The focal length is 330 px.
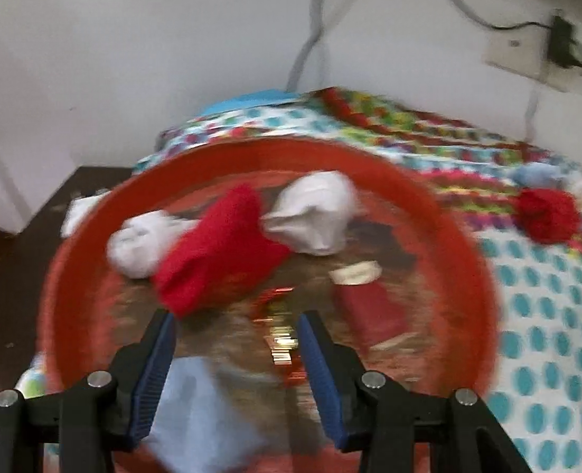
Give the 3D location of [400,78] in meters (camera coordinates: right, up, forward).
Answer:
(0.167, 0.225, 0.416)

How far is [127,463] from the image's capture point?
122mm

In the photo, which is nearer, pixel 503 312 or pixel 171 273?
pixel 171 273

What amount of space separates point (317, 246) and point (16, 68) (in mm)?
736

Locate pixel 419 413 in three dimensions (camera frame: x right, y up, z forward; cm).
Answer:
(3.5, -4.6, 7.2)

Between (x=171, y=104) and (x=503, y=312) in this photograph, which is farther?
(x=171, y=104)

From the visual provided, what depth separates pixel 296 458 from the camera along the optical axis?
0.16m

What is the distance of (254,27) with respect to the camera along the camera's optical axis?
0.39m

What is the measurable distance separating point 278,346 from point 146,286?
0.12 meters

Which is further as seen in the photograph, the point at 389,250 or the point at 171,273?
the point at 389,250

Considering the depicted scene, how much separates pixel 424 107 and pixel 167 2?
41.7 cm

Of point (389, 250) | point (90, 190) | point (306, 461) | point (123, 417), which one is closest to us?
point (123, 417)

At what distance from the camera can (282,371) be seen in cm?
19.1

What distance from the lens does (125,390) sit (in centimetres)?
6.7

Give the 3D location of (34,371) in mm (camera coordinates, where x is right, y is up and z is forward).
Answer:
(-189, -107, 173)

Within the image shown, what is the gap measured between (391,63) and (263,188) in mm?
277

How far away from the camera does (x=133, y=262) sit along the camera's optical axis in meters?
0.22

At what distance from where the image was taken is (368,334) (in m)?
0.18

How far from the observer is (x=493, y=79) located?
37.8cm

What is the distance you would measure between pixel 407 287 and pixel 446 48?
35.1 centimetres

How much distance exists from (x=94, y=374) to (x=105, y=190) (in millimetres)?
583

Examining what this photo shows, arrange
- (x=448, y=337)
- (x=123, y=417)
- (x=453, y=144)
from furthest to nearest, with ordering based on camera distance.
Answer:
(x=453, y=144) > (x=448, y=337) > (x=123, y=417)

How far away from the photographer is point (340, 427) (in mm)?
68
